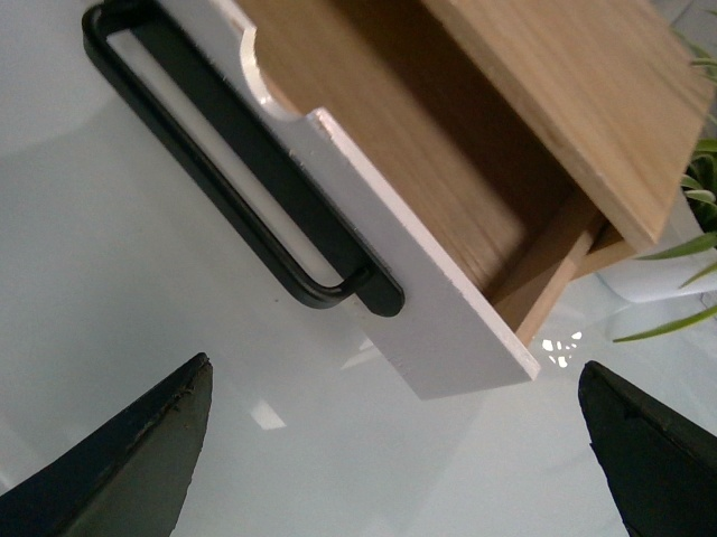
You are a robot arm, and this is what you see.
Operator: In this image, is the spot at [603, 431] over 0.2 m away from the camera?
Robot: no
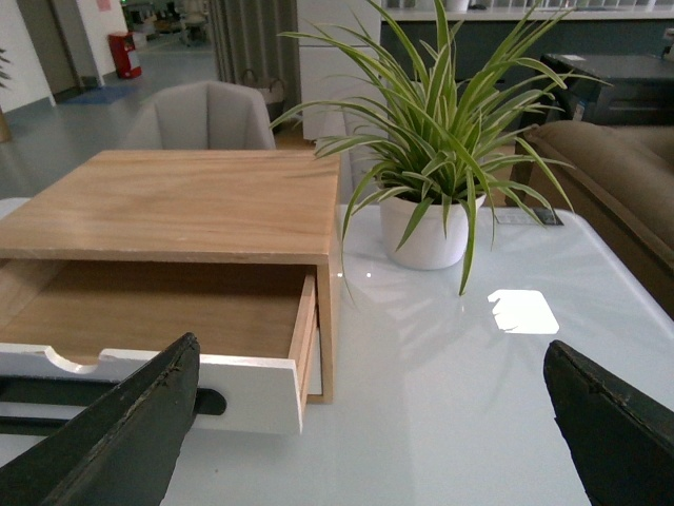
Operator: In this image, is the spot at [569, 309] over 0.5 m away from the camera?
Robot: yes
